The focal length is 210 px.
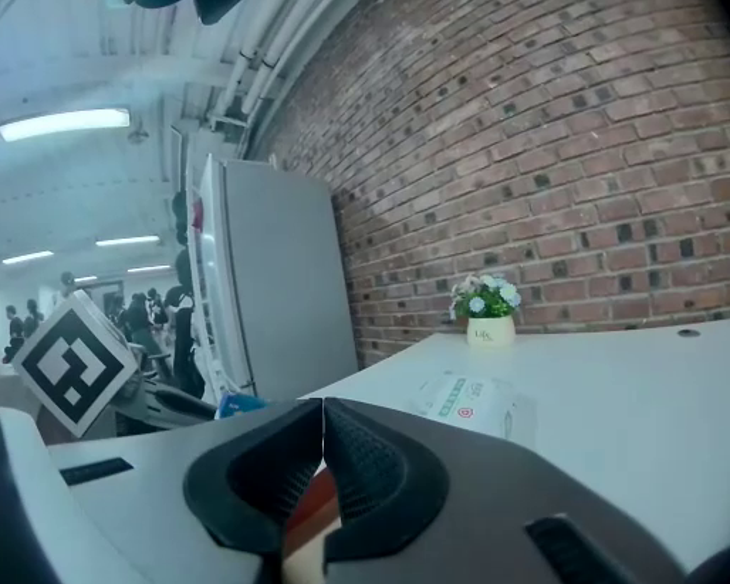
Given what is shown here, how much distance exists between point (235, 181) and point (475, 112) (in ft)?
2.784

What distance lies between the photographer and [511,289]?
0.461 metres

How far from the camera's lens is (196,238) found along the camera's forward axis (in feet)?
2.986

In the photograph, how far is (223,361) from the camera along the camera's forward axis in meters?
0.754

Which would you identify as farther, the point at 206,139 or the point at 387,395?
the point at 206,139

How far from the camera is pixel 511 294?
46.2cm

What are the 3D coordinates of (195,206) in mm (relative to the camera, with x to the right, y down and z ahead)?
(-703, -366, 696)

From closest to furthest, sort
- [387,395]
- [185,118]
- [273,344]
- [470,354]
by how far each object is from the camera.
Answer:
[387,395] → [470,354] → [273,344] → [185,118]

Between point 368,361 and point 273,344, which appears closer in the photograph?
point 273,344

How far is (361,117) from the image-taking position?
0.826m

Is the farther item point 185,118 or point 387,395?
point 185,118

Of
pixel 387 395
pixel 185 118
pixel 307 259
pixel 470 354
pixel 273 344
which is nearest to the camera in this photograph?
pixel 387 395

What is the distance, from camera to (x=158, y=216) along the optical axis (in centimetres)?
242.0

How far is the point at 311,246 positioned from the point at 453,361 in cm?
67.1

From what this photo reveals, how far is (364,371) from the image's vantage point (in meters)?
0.516

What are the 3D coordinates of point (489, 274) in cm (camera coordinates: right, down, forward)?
(38.0, -5.1, 62.4)

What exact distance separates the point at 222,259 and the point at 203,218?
0.280 m

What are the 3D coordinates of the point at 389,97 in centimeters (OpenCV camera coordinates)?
(13.1, -79.8, 71.1)

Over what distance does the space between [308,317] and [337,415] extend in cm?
76.3

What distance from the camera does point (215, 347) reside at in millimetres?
908

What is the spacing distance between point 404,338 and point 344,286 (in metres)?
0.347

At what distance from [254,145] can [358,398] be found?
2270 mm

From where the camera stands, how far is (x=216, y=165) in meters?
0.586
